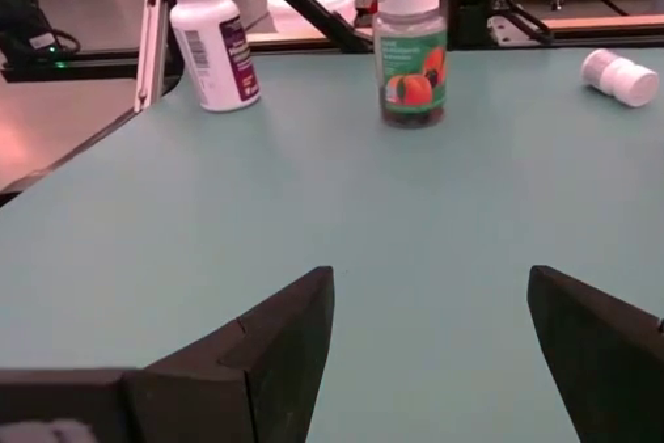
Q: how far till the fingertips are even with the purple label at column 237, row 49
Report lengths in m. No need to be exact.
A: 0.35 metres
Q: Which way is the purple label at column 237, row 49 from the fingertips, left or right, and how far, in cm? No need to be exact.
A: left 16 centimetres
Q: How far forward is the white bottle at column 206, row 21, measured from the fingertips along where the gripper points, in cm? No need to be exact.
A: 33 centimetres
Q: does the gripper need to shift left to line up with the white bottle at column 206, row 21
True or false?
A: true
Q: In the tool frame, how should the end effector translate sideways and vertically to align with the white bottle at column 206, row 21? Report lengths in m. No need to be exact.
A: left 0.18 metres, then up 0.08 metres
